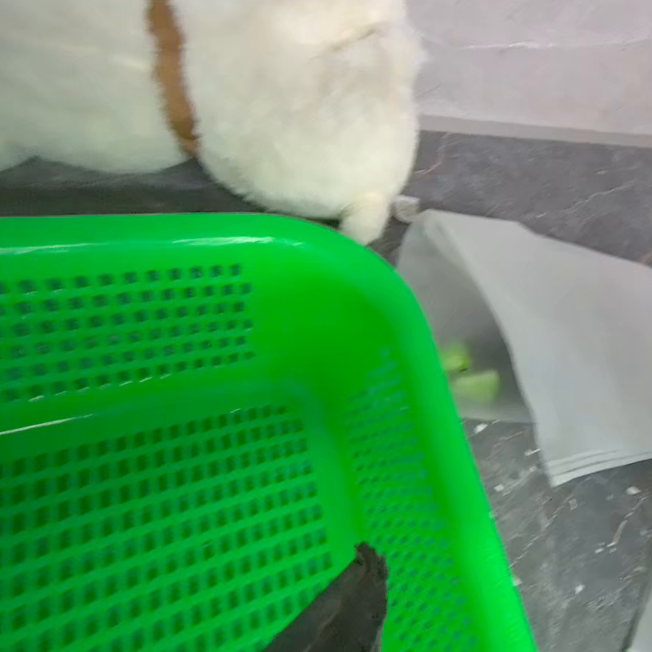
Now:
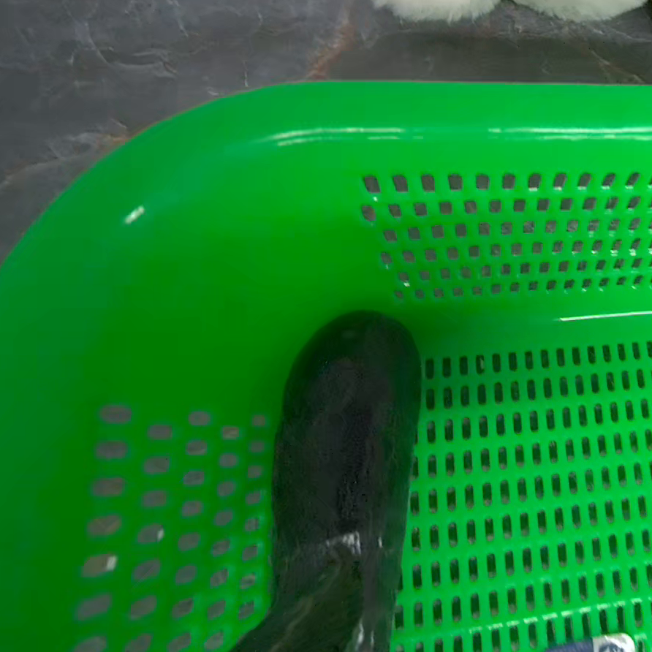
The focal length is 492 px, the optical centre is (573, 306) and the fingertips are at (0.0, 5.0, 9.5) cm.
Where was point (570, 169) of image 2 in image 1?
[7, 278]
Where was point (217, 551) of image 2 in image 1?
out of view
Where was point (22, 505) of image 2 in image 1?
out of view
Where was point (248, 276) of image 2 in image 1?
out of view
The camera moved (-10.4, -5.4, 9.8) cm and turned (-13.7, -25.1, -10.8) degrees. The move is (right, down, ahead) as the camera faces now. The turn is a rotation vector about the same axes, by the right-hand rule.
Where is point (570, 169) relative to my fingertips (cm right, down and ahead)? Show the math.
Same point in image 1: (7, 278)
Lens distortion: small
Without the rotation = (7, 278) rotated by (13.7, 25.1, 10.8) degrees = (358, 117)
Parallax in x = 358 - 570 = -212 px
Pixels from centre = 358 - 573 = -215 px
Depth = (focal length · move right - pixels from centre · move ahead) / parallax = (492 · (-10.4) - (-215) · 9.8) / (-212) = (-5116.8 - (-2107)) / (-212) = -3009.8 / (-212) = 14.2 cm
Right of the camera ≈ -0.1 cm
Down from the camera ≈ -3.7 cm
From the fingertips = (right, down, depth) - fingertips = (-0.1, -3.7, 14.2) - (0.0, 5.0, 9.5) = (-0.1, -8.7, 4.7) cm
Would the fingertips close on that exact spot? no
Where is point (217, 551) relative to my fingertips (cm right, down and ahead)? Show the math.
Same point in image 1: out of view, so can't triangulate
Depth ≈ 13.5 cm
Right of the camera ≈ -9.8 cm
Down from the camera ≈ 6.3 cm
From the fingertips = (right, down, depth) - fingertips = (-9.8, 6.3, 13.5) - (0.0, 5.0, 9.5) = (-9.8, 1.3, 4.0) cm
Would the fingertips close on that exact spot? no
